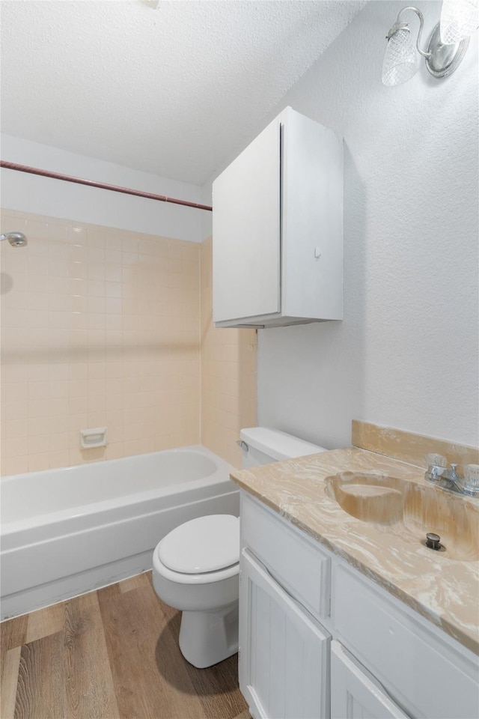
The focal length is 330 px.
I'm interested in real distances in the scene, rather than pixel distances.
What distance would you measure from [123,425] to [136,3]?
86.8 inches

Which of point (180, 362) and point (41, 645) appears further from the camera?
point (180, 362)

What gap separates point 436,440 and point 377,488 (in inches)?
9.3

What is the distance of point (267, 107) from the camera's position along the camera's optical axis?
1.78 metres

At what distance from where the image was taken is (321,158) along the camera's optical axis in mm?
1240

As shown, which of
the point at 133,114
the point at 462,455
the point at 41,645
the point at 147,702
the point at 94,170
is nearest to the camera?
the point at 462,455

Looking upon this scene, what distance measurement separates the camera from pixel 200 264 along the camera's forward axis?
268 cm

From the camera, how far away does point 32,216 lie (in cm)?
208

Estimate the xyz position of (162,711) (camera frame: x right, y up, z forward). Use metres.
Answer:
(-0.26, -1.19, 1.10)

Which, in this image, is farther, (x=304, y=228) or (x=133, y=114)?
(x=133, y=114)

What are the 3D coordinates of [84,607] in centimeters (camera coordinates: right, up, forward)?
(-75, -119, 157)

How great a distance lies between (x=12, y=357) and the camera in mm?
2039

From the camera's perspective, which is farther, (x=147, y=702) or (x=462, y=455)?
(x=147, y=702)

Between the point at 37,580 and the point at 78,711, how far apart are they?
0.62 metres

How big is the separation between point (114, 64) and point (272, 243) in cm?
118

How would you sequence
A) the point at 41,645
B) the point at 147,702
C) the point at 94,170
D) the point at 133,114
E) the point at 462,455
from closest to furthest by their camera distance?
the point at 462,455
the point at 147,702
the point at 41,645
the point at 133,114
the point at 94,170

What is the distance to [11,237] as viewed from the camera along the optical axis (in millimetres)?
1821

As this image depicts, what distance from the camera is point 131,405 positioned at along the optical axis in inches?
95.3

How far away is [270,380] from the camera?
1767 mm

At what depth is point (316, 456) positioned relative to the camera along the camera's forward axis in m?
1.16

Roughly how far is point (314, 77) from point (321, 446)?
1.64 metres

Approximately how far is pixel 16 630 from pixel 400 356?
1.97 meters

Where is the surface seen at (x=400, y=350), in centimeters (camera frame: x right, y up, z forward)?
(54, 3, 111)
